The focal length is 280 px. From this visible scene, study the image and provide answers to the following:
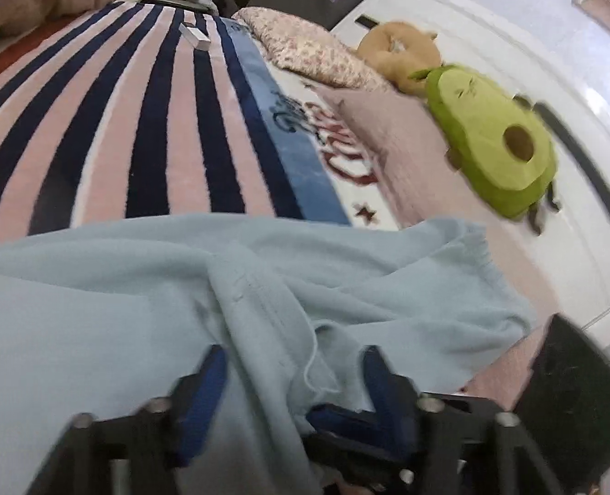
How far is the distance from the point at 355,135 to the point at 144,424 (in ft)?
1.677

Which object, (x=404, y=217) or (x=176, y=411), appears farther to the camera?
(x=404, y=217)

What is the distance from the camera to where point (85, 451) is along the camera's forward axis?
0.041 m

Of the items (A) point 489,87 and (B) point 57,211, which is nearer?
(B) point 57,211

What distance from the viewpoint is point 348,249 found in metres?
0.265

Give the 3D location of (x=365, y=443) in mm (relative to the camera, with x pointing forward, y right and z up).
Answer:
(93, 26, -79)

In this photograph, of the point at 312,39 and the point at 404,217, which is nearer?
the point at 404,217

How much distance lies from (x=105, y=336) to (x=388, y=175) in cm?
39.9

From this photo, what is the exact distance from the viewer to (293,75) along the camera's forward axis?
55.0 centimetres

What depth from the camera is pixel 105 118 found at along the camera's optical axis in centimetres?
20.3

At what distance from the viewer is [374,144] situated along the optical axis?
0.442m

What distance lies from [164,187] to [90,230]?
0.236 ft

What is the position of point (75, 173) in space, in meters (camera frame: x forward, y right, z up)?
(0.156, -0.174, 0.063)

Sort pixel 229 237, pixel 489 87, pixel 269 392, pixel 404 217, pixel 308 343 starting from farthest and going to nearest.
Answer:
pixel 489 87
pixel 404 217
pixel 229 237
pixel 308 343
pixel 269 392

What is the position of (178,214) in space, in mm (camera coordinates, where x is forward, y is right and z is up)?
(184, -89, 25)

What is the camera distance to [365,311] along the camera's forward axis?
0.201m

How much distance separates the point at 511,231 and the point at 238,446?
1.957ft

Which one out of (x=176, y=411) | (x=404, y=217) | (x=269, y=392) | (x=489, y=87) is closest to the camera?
(x=176, y=411)

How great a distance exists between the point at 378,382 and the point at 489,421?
1.72 inches

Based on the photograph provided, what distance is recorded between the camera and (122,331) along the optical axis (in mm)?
117

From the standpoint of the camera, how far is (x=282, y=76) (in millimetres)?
511

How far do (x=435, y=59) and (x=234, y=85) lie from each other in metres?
0.645

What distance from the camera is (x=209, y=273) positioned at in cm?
15.0
